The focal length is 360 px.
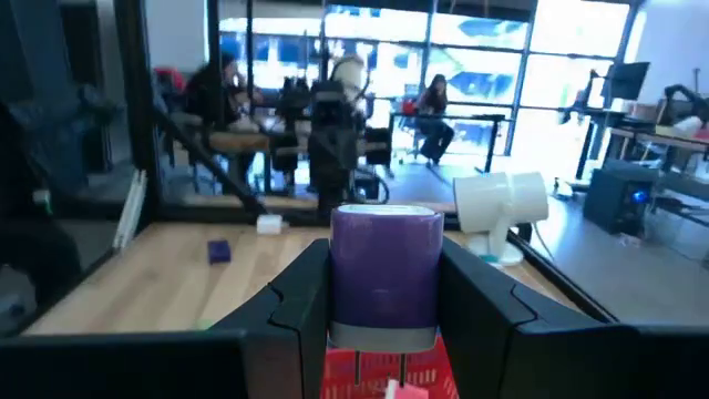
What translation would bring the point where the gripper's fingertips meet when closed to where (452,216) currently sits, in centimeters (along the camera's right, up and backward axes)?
(21.7, -2.8, -70.9)

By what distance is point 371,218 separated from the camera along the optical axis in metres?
0.10

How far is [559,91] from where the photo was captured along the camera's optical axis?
426.1cm

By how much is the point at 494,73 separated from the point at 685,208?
2.30m

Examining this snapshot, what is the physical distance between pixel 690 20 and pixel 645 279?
273.8 centimetres

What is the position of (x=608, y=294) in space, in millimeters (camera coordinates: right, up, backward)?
(1563, -598, -2174)

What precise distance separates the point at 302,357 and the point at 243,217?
0.71 meters

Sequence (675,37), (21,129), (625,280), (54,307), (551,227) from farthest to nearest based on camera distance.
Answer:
1. (675,37)
2. (551,227)
3. (625,280)
4. (21,129)
5. (54,307)

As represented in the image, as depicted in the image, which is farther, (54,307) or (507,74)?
(507,74)

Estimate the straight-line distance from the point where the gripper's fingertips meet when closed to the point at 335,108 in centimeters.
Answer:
48.0

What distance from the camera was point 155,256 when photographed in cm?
59.9

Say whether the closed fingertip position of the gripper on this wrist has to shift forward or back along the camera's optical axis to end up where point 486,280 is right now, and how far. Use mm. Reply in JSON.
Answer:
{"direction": "back", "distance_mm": 33}

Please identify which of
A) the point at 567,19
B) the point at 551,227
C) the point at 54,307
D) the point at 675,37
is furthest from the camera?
the point at 567,19

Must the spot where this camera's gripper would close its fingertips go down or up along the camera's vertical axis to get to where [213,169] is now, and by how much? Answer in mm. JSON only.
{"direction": "up", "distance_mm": 73}

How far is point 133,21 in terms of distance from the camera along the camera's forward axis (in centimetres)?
61.5

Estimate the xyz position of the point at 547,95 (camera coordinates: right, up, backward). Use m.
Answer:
(2.343, 1.202, -4.289)

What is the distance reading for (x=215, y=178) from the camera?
2.419 feet

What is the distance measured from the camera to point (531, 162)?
14.394 feet

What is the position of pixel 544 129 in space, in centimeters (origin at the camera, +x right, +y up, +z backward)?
(232.0, 81.0, -432.7)

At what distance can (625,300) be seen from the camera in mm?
2119

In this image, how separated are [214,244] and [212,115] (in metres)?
1.53

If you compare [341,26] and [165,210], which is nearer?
[165,210]

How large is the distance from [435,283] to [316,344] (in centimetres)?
3.4

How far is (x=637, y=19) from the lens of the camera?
383.2 centimetres

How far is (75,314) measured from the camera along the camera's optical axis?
1.470 ft

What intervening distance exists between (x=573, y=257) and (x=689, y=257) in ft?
3.26

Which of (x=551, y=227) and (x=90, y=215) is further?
(x=551, y=227)
